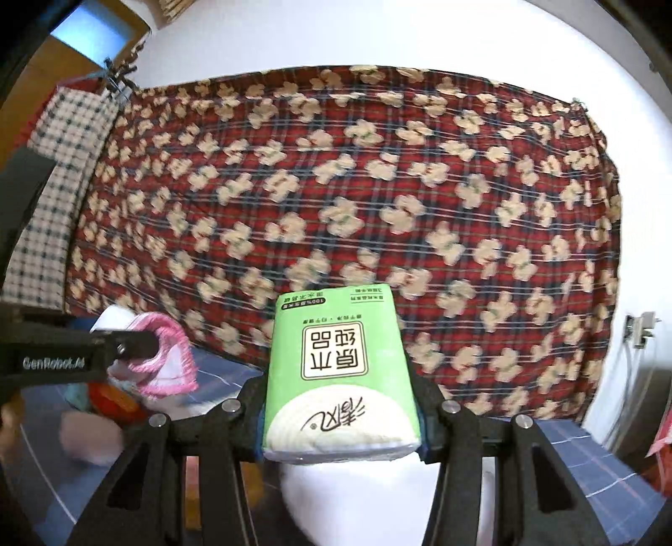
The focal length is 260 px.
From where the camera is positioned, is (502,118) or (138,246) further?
(138,246)

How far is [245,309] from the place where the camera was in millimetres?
488

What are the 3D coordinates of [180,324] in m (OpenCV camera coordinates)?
(-0.381, 0.083, 0.532)

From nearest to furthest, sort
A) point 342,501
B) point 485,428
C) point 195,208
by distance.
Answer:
point 485,428
point 342,501
point 195,208

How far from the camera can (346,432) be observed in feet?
0.23

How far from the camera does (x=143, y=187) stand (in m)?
0.53

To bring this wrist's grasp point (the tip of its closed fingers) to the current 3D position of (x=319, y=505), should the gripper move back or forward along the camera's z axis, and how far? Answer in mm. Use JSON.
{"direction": "forward", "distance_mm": 28}

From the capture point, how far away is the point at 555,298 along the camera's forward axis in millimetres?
408

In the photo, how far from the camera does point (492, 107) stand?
1.407 ft

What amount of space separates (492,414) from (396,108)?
0.70 meters

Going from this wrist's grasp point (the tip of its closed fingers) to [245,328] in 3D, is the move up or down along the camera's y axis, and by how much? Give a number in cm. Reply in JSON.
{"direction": "down", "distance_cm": 4.2}

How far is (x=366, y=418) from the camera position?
0.07 metres

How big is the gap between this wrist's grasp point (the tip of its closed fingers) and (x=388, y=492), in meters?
0.19

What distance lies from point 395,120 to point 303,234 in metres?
0.32

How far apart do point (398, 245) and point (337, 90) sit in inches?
16.10

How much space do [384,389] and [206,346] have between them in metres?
0.55

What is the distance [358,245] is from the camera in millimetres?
456

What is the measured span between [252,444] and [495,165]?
56.9 centimetres

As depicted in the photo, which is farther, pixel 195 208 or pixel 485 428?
pixel 195 208

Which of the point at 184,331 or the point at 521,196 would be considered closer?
the point at 521,196

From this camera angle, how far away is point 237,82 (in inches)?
19.39

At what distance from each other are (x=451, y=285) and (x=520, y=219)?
0.725ft

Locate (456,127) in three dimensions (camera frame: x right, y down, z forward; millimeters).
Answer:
(264, -364, 454)

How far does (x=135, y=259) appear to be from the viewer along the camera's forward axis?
565 mm

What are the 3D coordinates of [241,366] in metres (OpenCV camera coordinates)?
(-0.205, 0.161, 0.499)

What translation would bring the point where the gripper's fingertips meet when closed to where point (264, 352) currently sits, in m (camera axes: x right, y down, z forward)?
(-0.151, 0.089, 0.363)

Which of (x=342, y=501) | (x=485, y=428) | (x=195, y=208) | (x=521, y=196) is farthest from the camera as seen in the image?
(x=195, y=208)
